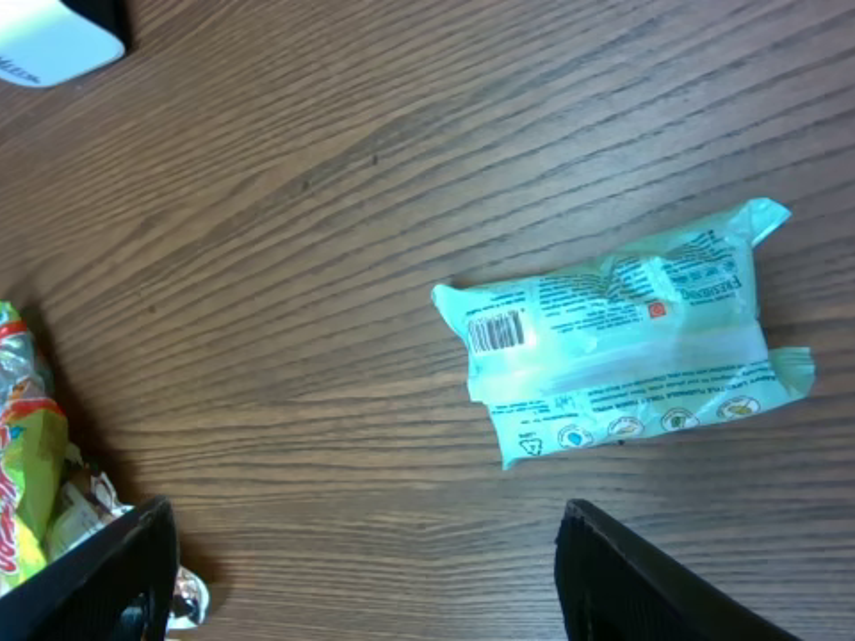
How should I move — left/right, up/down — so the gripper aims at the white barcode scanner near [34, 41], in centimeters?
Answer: 17.4 to the left, 7.8 up
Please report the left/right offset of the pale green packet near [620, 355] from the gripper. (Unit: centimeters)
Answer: 9.1 to the right
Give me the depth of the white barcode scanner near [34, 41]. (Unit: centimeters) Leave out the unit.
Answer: 29.9
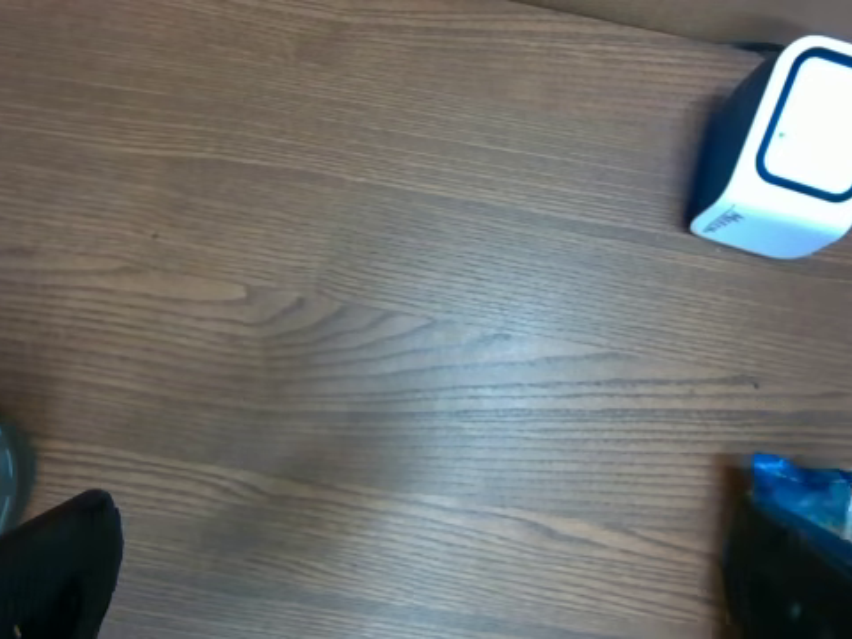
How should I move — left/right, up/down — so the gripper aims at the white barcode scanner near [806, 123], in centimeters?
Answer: 24.8 to the right, 2.5 up
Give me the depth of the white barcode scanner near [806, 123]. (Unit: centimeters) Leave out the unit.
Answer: 36.2
